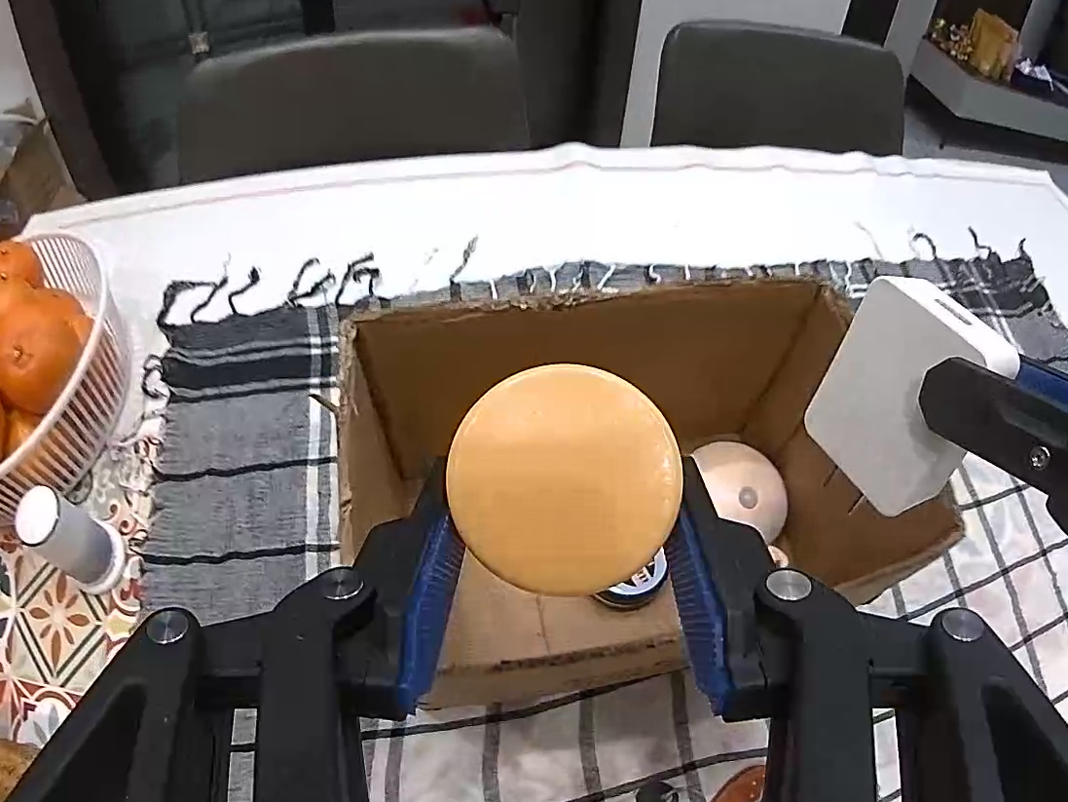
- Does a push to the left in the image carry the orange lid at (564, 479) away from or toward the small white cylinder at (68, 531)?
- toward
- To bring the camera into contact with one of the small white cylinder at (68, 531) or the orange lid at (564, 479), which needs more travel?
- the small white cylinder
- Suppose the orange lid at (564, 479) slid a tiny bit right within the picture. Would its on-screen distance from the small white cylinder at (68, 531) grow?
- yes
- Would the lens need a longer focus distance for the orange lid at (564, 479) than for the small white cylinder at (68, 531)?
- no
